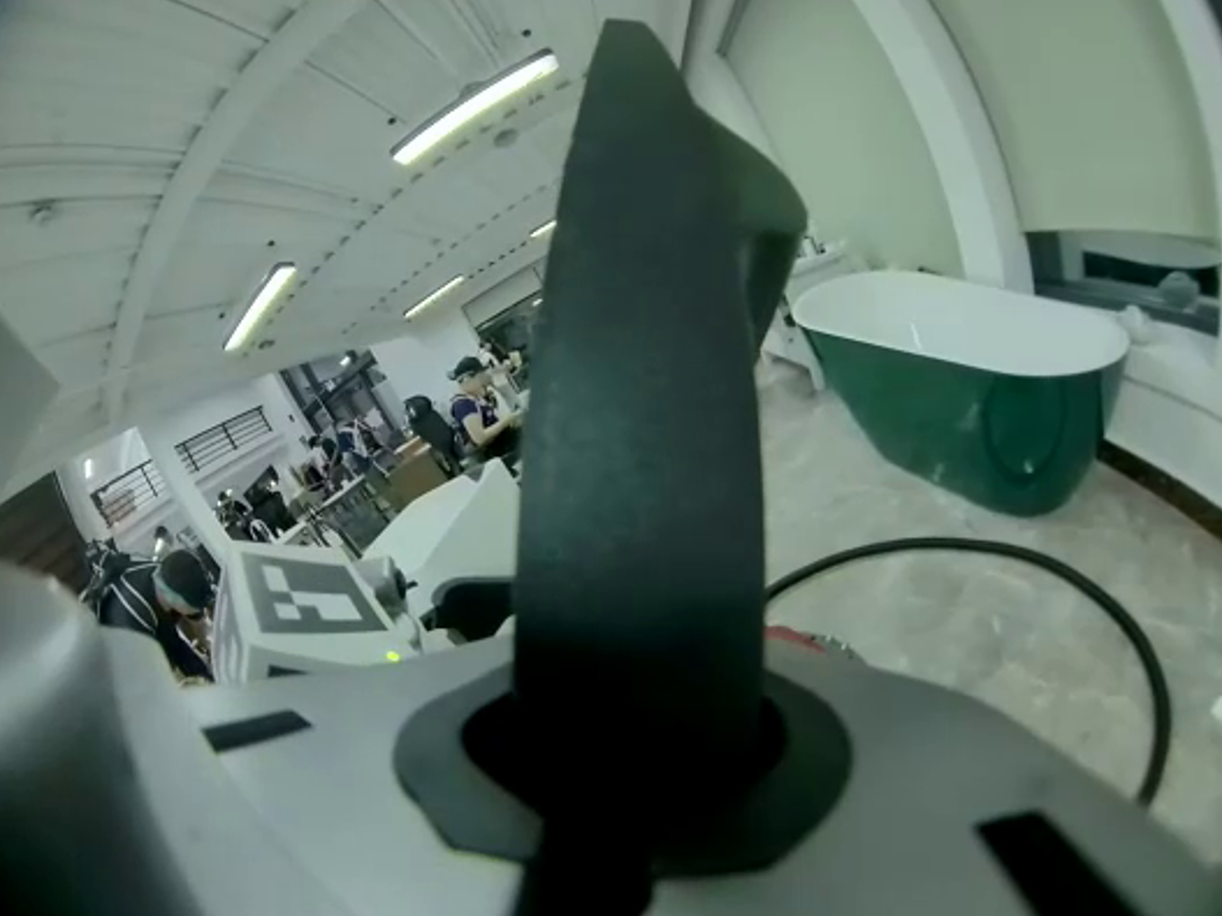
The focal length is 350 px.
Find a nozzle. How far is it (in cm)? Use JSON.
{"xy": [645, 423], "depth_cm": 6.3}
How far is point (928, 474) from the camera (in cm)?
105.5
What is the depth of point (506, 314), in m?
5.48
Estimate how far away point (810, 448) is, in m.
1.62
